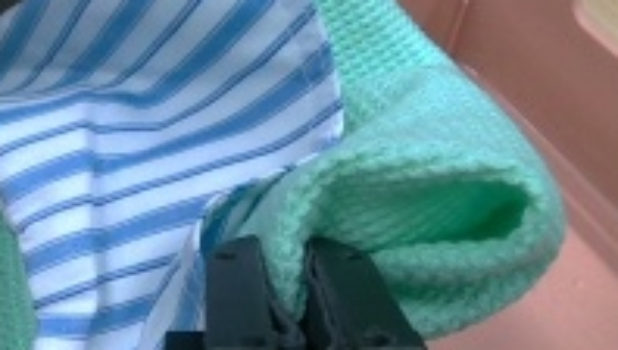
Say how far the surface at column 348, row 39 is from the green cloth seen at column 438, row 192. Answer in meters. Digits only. 0.041
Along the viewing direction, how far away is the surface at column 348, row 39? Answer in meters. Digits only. 0.137
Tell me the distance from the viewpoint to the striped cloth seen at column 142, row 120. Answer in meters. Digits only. 0.128
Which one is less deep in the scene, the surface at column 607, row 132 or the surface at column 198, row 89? surface at column 198, row 89
